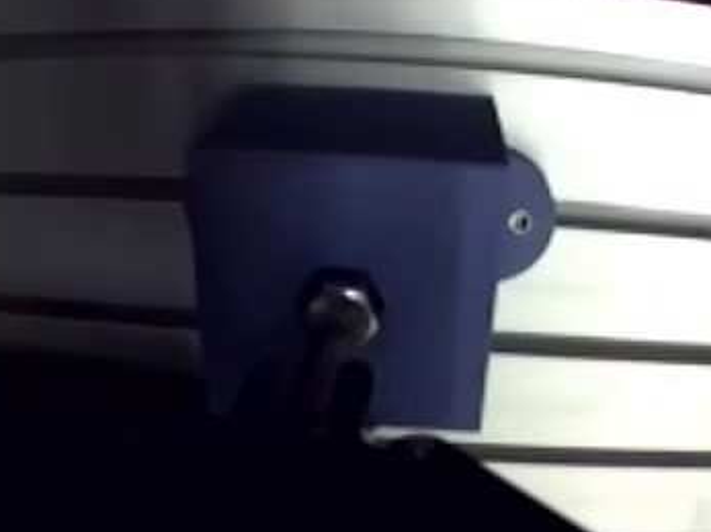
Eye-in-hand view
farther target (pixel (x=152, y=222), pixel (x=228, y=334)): pixel (x=152, y=222)
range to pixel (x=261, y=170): 18 centimetres
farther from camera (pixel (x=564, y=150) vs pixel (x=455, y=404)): pixel (x=564, y=150)
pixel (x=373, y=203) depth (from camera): 18 centimetres
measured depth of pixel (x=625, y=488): 30 centimetres
